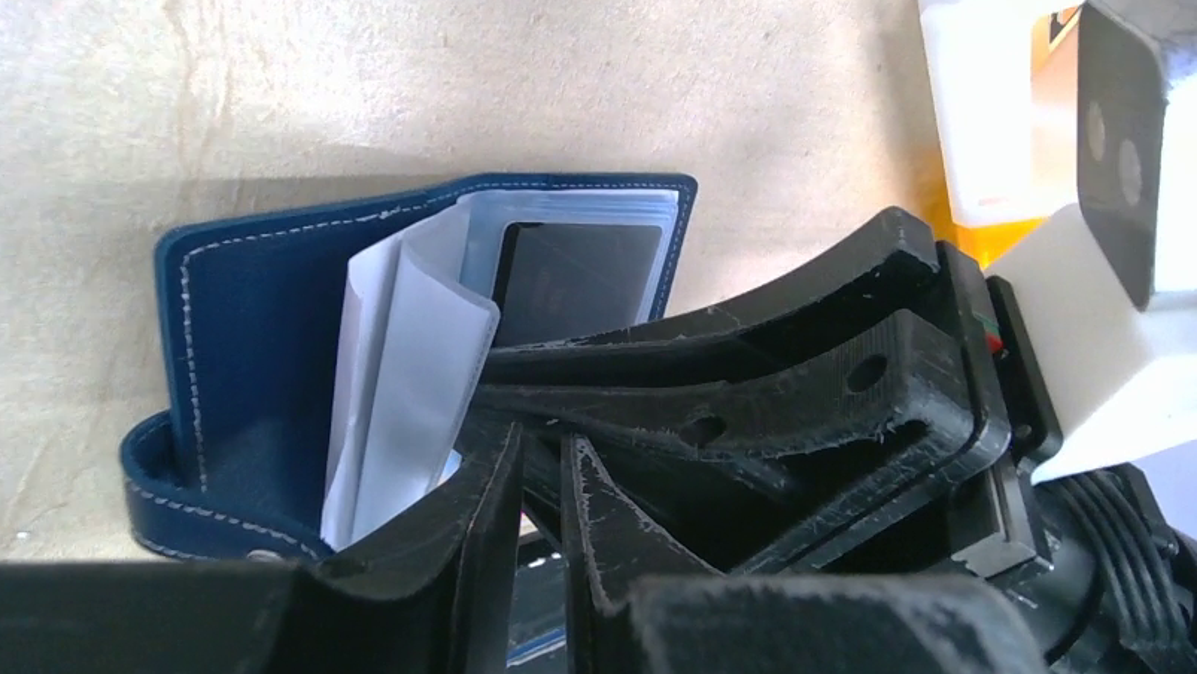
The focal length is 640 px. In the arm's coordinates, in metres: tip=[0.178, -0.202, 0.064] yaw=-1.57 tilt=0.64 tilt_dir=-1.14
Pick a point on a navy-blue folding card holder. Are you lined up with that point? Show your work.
Navy-blue folding card holder: at (224, 460)
Spot straight below the gripper: (510, 407)
Error right in the image ≈ -0.062 m
Error up in the image ≈ -0.006 m
Image right, in the arm's axes = (cos(yaw), sin(yaw)) = (cos(-1.57), sin(-1.57)) = (0.001, -1.000)
Image up, in the arm's axes = (-sin(yaw), cos(yaw)) = (1.000, 0.001)
Move = error right * image right + error up * image up = -0.062 * (0.001, -1.000) + (-0.006) * (1.000, 0.001) = (-0.006, 0.062) m
Goal = tip + move = (0.178, -0.202) + (-0.006, 0.062) = (0.172, -0.140) m
Distance to move = sqrt((-0.006)^2 + 0.062^2) = 0.062 m
Lined up (within 0.02 m)? 0.062 >= 0.02, so no
